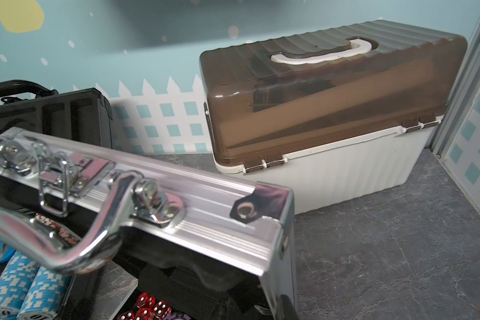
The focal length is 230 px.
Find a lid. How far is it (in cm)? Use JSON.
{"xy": [306, 90], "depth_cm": 25.7}
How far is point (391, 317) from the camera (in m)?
0.268
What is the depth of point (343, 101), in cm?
27.8
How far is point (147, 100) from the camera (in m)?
0.530
